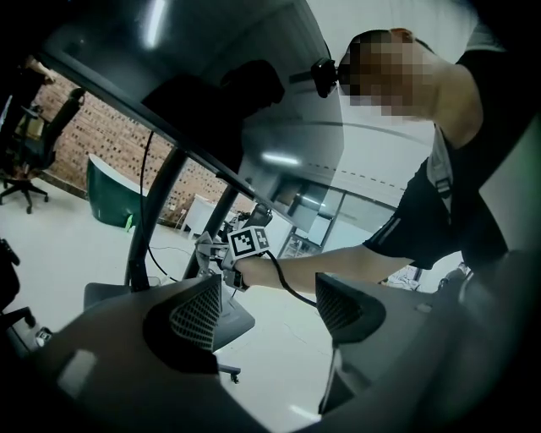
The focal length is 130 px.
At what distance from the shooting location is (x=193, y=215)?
230.3 cm

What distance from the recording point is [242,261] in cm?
29.3

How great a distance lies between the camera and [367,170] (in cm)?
239.6

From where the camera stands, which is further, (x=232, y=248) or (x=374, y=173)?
(x=374, y=173)

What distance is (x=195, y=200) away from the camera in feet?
7.914

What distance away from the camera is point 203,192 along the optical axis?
8.478 feet

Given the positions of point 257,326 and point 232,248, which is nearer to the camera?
point 232,248

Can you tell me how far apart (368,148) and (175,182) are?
2.749 meters

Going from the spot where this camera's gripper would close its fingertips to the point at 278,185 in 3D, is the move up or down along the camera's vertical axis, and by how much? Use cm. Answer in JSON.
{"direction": "up", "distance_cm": 14.0}

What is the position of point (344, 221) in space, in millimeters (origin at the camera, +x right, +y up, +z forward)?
(1920, -194, 3095)

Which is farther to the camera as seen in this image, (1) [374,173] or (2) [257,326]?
(1) [374,173]

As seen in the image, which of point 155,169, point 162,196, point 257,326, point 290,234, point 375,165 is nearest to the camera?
point 162,196

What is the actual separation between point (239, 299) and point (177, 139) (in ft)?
5.416

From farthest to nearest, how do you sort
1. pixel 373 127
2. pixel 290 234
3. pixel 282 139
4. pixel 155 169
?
pixel 290 234
pixel 155 169
pixel 373 127
pixel 282 139

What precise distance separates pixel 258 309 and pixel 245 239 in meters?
1.462

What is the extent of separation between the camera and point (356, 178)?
2845mm

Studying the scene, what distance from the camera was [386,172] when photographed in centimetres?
206.3

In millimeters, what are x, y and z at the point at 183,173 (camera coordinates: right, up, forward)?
(-1677, 776, 2084)

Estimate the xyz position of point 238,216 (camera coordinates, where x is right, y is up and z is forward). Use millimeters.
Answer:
(-493, -22, 1892)

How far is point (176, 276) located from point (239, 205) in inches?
100.32

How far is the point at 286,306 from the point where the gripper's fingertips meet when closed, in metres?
1.970

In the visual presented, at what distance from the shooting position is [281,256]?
3596 millimetres

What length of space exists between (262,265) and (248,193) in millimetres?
175

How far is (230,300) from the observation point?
430mm

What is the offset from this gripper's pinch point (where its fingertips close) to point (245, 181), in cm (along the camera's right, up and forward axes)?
(-6.5, 12.7, 16.3)

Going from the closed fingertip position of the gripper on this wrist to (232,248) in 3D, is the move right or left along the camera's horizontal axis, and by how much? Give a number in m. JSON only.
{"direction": "left", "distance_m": 0.098}

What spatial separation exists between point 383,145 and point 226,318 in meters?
2.762
